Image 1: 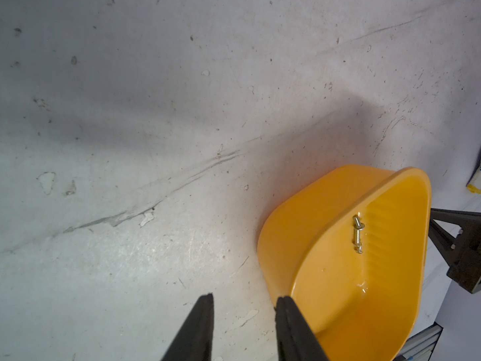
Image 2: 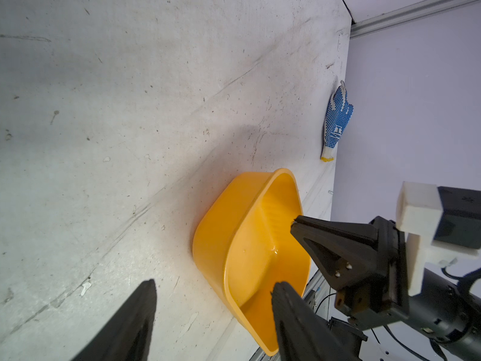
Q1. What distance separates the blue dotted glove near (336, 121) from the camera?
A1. Approximately 548 mm

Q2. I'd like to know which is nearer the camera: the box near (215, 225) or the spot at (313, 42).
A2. The box near (215, 225)

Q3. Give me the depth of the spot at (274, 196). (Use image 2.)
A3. Approximately 304 mm

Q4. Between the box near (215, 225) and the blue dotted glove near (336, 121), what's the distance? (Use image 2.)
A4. Approximately 467 mm

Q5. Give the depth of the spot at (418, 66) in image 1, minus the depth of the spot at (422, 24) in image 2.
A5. -359 mm

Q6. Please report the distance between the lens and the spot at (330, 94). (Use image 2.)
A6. Approximately 558 mm

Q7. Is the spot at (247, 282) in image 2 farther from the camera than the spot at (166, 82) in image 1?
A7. Yep

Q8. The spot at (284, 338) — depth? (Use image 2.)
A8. Approximately 90 mm

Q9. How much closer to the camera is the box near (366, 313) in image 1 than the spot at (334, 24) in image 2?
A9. 216 mm

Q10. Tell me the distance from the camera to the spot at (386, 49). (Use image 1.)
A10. Approximately 210 mm

